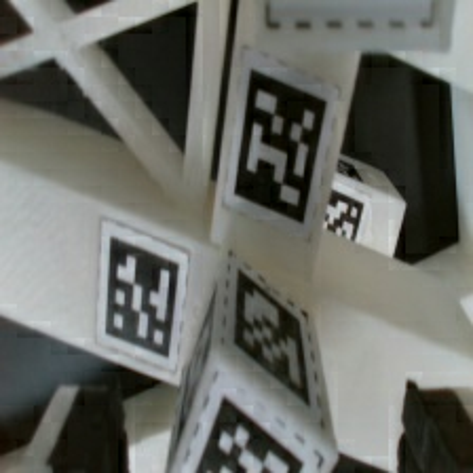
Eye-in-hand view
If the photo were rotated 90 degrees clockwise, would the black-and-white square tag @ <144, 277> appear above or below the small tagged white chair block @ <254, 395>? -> above
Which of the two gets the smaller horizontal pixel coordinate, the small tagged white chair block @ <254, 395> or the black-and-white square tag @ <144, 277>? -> the black-and-white square tag
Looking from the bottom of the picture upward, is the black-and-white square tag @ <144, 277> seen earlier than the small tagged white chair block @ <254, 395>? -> no
